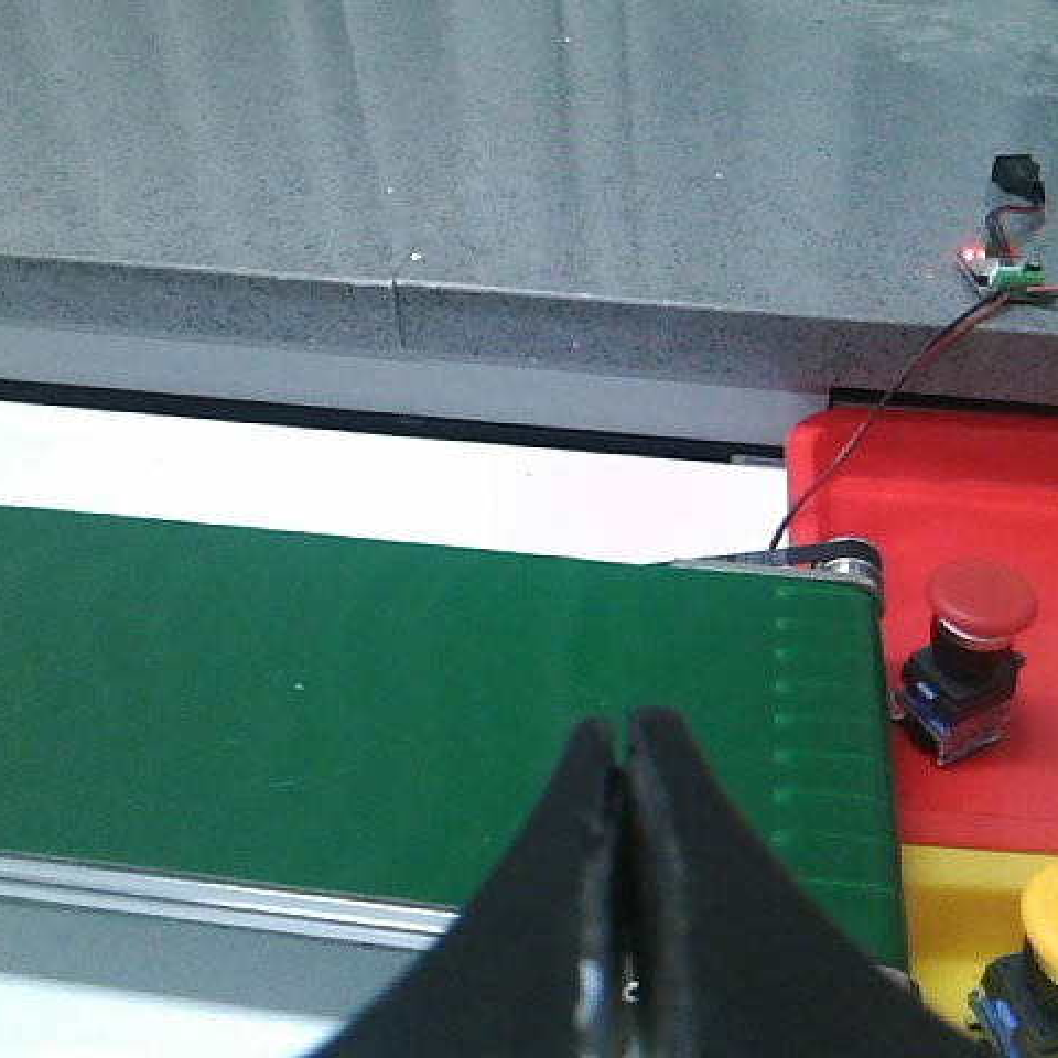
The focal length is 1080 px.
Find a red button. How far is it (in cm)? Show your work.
Location: (981, 596)
Edges: (929, 599), (1037, 599)
Span in the image = 1037 - 929 = 108 px
Physical span ~ 3.7 cm
Depth = focal length * physical span / span in the image = 1080 * 3.7 / 108 = 37.0 cm
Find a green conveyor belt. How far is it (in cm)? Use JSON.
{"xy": [300, 710], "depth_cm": 35.2}
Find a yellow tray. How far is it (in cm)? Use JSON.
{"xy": [962, 893], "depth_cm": 34.9}
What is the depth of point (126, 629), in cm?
38.0
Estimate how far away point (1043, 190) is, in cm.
61.4
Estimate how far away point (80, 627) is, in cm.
38.1
